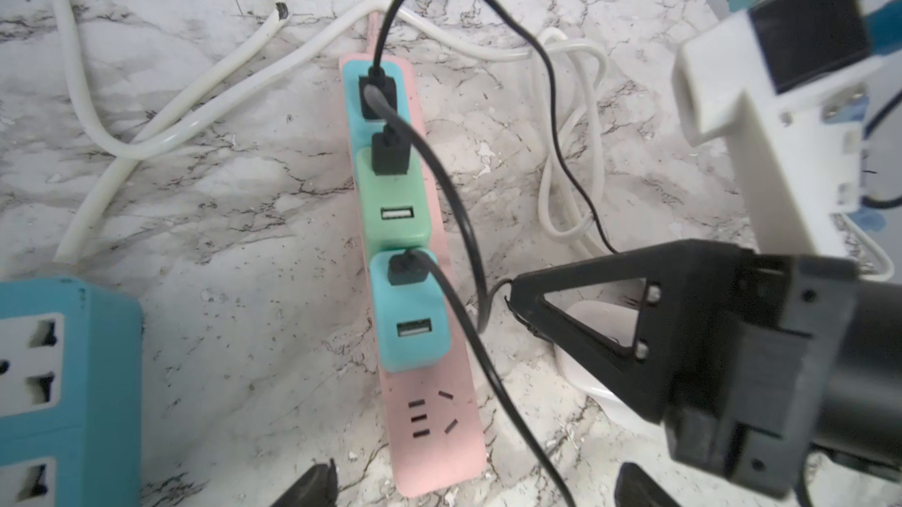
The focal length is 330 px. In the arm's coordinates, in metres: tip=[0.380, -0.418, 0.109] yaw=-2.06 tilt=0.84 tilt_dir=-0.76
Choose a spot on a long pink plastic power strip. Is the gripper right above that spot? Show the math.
Long pink plastic power strip: pixel (431, 448)
Going straight down, the gripper lands at: (430, 451)
Gap right in the image: about 0.000 m
Gap up in the image: about 0.001 m
Image right, in the arm's axes = (cos(yaw), sin(yaw)) = (cos(-2.06), sin(-2.06)) = (-0.470, -0.883)
Image up, in the arm's axes = (-sin(yaw), cos(yaw)) = (0.883, -0.470)
Move = gap right * image right + gap up * image up = 0.000 * (-0.470, -0.883) + 0.001 * (0.883, -0.470) = (0.001, 0.000) m
New position = tip + move = (0.380, -0.418) + (0.001, 0.000) = (0.381, -0.418) m
Distance to move = sqrt(0.001^2 + 0.000^2) = 0.001 m
Lined up (within 0.02 m)? 0.001 < 0.02, so yes
